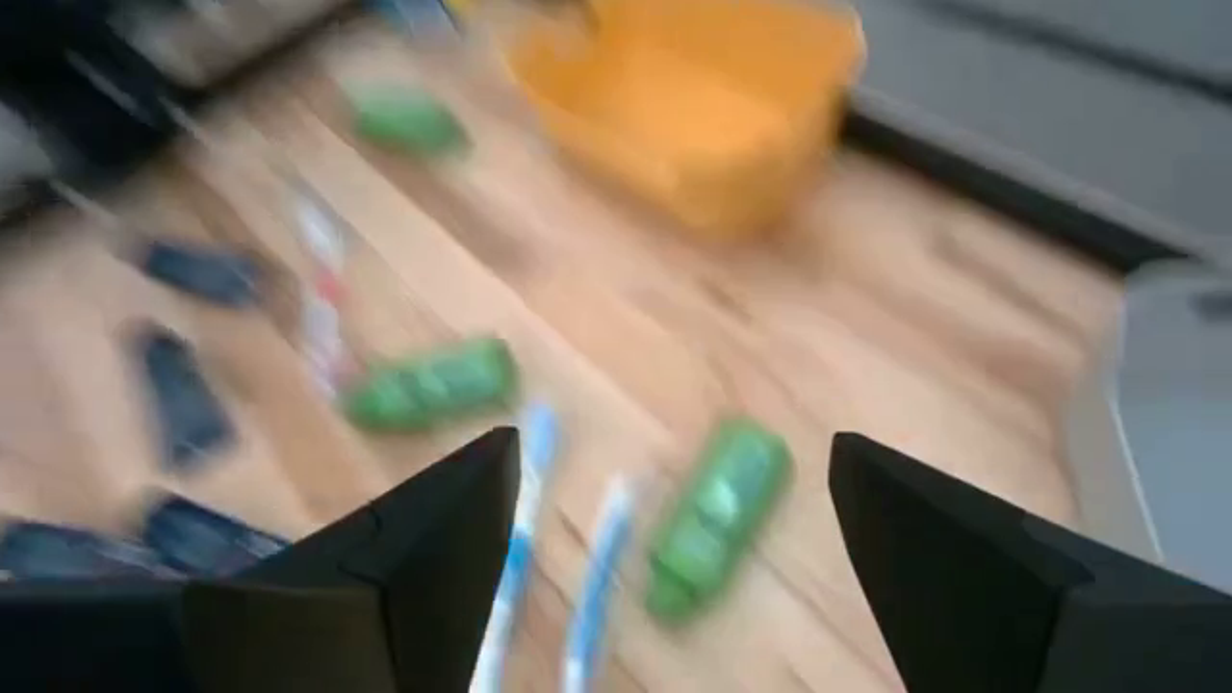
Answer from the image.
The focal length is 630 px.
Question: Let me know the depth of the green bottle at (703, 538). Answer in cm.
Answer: The distance between the lens and the green bottle at (703, 538) is 28.2 centimeters.

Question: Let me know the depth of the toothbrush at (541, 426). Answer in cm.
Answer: The distance between the lens and the toothbrush at (541, 426) is 34.0 centimeters.

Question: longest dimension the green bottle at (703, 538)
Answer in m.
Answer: Lengthwise, the green bottle at (703, 538) comes in at around 0.099 meters.

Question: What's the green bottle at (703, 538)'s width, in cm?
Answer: A grasp on the green bottle at (703, 538) requires a jaw opening of about 3.8 centimeters.

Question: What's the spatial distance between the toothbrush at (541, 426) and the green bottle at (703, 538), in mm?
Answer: Going straight from the toothbrush at (541, 426) to the green bottle at (703, 538) covers 107 millimeters.

